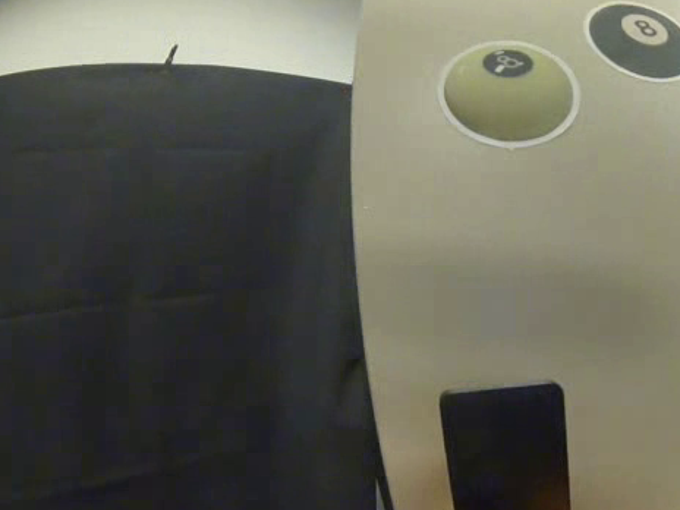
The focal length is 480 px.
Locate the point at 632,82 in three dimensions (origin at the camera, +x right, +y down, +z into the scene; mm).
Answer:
(95, -78, 138)

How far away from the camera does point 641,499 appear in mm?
109

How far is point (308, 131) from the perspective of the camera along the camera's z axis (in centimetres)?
127.9

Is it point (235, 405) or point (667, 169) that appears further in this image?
point (235, 405)

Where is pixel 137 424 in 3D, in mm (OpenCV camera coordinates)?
(-464, 351, 888)

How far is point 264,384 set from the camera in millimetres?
1088

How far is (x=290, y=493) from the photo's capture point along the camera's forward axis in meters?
1.045

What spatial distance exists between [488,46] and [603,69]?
0.145 ft

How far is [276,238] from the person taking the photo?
3.875 feet

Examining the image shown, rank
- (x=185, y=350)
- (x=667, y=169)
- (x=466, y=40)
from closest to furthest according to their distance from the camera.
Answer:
(x=667, y=169) < (x=466, y=40) < (x=185, y=350)

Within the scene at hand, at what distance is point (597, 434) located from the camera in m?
0.120

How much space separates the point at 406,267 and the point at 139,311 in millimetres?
924

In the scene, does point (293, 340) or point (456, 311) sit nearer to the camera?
point (456, 311)

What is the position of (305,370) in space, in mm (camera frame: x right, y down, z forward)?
(-95, 316, 1157)

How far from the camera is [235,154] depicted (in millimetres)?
1134

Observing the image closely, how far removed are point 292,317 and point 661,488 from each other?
3.568 feet

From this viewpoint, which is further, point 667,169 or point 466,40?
point 466,40

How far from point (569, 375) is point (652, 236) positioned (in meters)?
0.059

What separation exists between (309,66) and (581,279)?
59.18 inches

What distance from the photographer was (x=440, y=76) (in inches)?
6.45

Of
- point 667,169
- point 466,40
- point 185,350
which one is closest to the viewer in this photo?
point 667,169

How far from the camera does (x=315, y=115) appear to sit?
1298 mm

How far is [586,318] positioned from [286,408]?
107.1 cm
